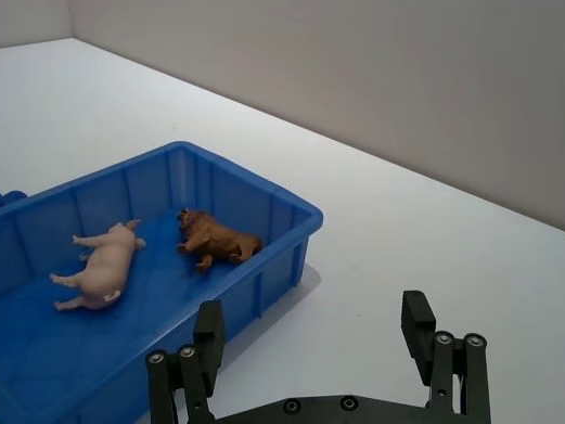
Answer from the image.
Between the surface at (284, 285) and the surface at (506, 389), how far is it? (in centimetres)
18.5 centimeters

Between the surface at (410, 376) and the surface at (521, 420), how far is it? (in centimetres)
7.8 centimeters

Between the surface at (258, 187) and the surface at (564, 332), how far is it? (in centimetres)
29.0 centimeters

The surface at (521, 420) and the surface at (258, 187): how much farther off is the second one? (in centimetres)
8.1 centimeters

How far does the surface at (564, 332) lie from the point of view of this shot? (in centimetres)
35.6 centimeters

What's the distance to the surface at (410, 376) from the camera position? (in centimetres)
31.4 centimeters

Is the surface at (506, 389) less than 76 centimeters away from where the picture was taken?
yes

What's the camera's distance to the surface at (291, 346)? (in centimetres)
32.9 centimeters

